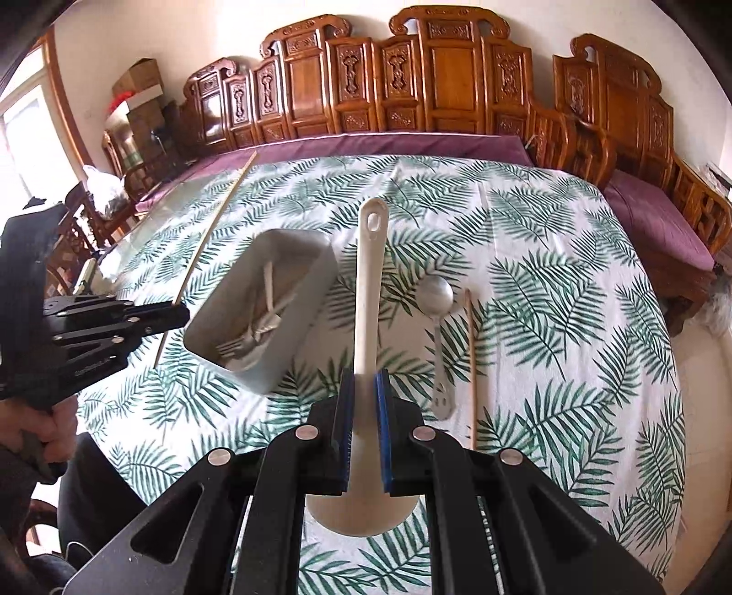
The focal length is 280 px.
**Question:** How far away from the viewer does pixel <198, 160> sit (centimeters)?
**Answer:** 144.4 cm

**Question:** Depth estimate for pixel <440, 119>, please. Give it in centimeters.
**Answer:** 98.5 cm

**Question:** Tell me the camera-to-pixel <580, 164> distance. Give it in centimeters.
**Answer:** 57.8 cm

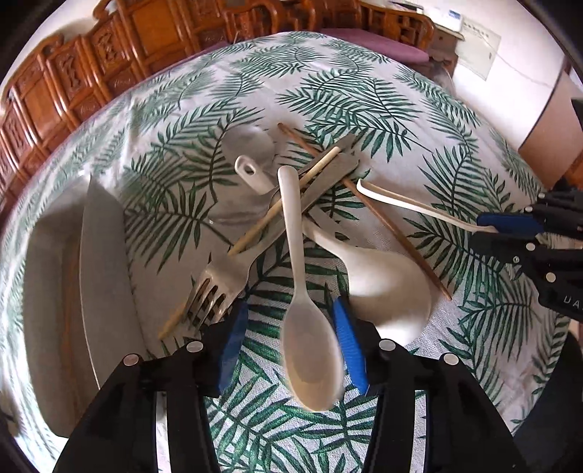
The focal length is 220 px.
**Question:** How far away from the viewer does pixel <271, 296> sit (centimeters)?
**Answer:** 13.1 cm

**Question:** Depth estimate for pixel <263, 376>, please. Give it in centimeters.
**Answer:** 11.2 cm

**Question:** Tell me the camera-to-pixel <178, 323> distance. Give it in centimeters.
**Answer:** 12.6 cm

